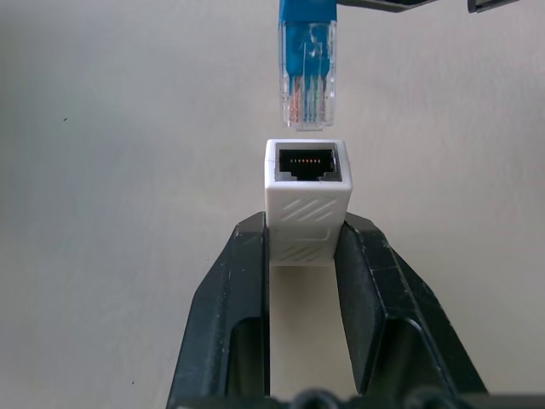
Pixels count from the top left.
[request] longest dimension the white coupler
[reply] 3.6 centimetres
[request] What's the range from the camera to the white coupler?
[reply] 8.3 centimetres
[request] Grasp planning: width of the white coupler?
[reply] 2.0 centimetres
